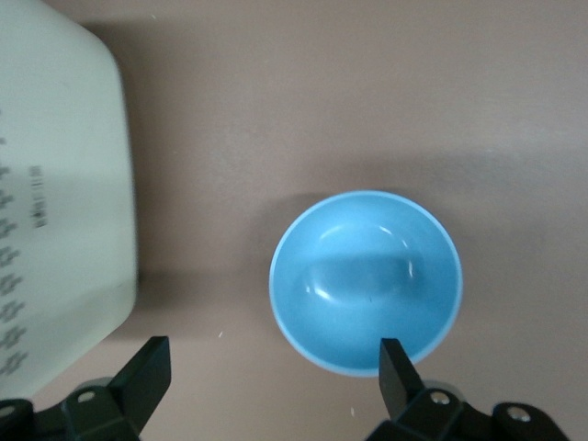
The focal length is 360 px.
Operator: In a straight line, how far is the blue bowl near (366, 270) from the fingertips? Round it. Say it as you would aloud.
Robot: Fifteen centimetres.
